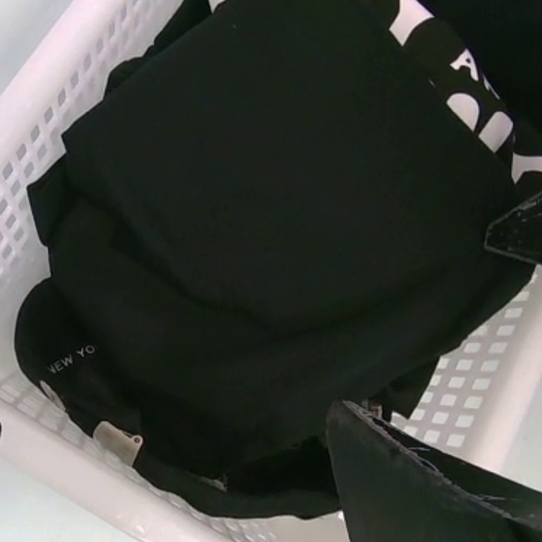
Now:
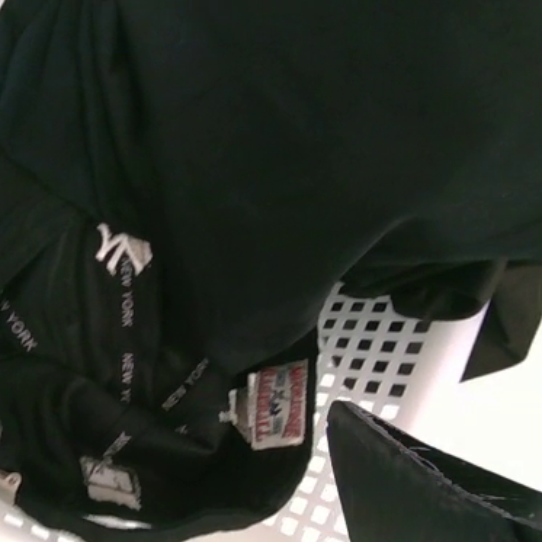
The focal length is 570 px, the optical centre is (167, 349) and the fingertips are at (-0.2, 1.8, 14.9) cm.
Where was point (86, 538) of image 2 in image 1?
[190, 501]
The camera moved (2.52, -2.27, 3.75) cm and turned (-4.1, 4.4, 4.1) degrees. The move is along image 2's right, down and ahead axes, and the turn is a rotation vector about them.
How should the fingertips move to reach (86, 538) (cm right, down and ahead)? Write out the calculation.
Match in image 1: (190, 501)
Lens distortion: small
Corrected for the turn = (190, 501) rotated by (4.1, -4.4, -4.1) degrees = (155, 458)
Disparity in y = 458 - 538 = -80 px
Pixels from centre = 458 - 349 = 109 px
Depth = (focal length * move down - pixels from centre * move ahead) / disparity = (570 * (-2.27) - 109 * 3.75) / (-80) = (-1293.9 - 408.75) / (-80) = -1702.65 / (-80) = 21.3 cm
Right of the camera = (x - centre x) * depth / focal length = (86 - 167) * 21.3 / 570 = -3.0 cm
Down from the camera = (y - centre y) * depth / focal length = (538 - 349) * 21.3 / 570 = 7.1 cm
From the fingertips = (right, down, depth) - fingertips = (-3.0, 7.1, 21.3) - (-0.2, 1.8, 14.9) = (-2.8, 5.3, 6.4) cm
Would the fingertips close on that exact spot? no
